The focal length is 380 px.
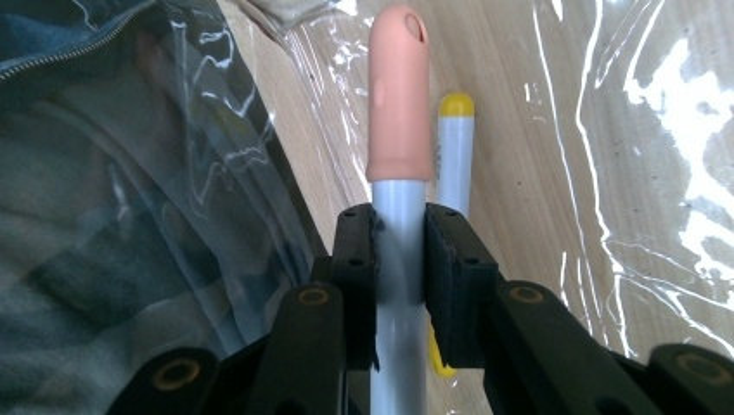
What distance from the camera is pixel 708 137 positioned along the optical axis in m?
0.154

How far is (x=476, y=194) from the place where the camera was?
0.176 metres

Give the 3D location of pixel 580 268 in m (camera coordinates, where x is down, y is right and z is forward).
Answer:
(0.029, 0.101, 0.175)

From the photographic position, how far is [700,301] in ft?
0.555

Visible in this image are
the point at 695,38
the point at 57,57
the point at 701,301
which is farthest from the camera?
the point at 57,57

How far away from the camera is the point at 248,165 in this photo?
9.37 inches

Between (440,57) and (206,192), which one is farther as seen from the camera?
(206,192)

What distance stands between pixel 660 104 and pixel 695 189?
40mm

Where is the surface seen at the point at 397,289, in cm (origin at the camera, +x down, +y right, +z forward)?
(2.1, 0.8, 9.6)

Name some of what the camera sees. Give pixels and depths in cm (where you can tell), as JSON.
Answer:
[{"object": "yellow-capped marker", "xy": [456, 146], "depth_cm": 16.0}, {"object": "peach cap", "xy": [399, 94]}]

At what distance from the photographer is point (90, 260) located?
0.639ft

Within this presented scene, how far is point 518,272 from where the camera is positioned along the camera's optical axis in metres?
0.181

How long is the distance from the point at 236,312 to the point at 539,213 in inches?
7.10

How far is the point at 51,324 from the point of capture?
17.7 centimetres

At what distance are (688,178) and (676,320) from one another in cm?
6.7

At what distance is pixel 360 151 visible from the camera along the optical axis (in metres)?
0.181

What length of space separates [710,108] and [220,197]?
0.246 m

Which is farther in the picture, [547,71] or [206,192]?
[206,192]
